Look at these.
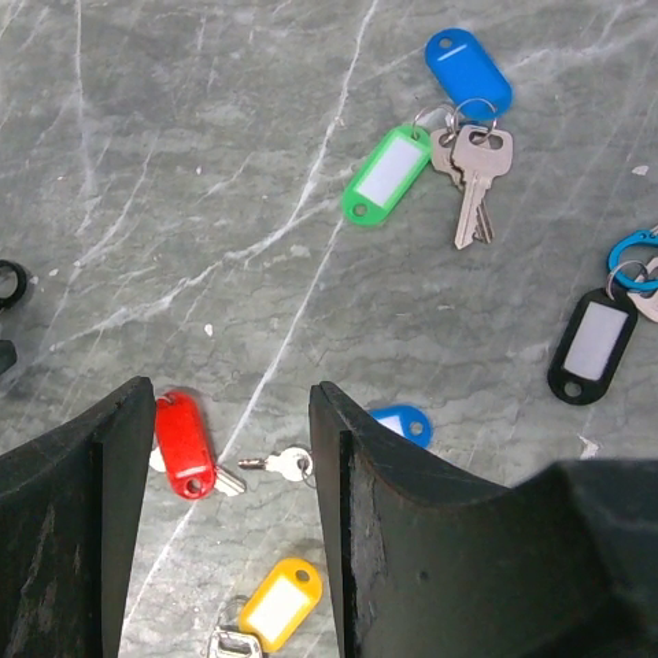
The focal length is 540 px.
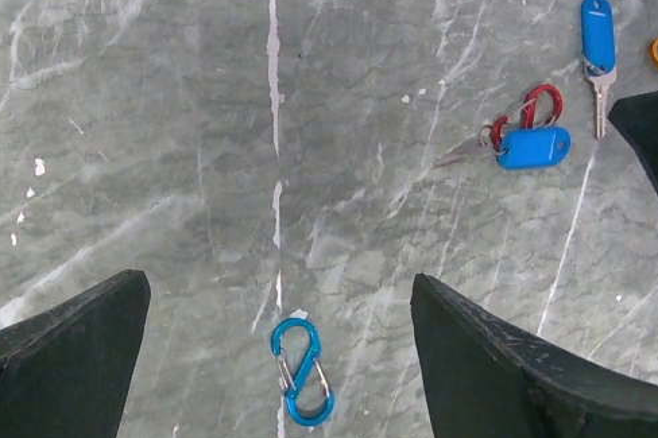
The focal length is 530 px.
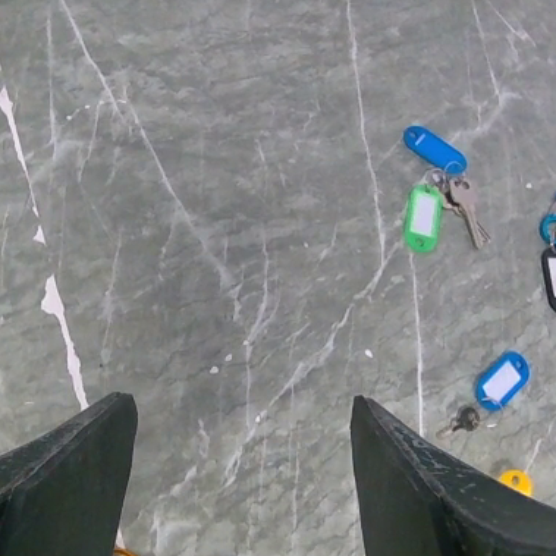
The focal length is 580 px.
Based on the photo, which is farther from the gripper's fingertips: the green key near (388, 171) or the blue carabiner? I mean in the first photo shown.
The blue carabiner.
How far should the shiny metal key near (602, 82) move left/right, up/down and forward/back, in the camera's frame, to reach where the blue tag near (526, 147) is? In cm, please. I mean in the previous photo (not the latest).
Left by 6 centimetres, down by 4 centimetres and back by 3 centimetres.
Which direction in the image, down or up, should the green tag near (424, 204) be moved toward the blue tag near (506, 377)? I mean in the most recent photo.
Down.
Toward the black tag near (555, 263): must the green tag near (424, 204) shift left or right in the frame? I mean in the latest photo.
Right.
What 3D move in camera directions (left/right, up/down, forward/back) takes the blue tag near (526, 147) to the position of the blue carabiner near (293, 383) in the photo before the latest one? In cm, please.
Left by 12 centimetres, down by 11 centimetres and back by 4 centimetres.
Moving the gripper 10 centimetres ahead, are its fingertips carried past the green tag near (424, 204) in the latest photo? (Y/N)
N.
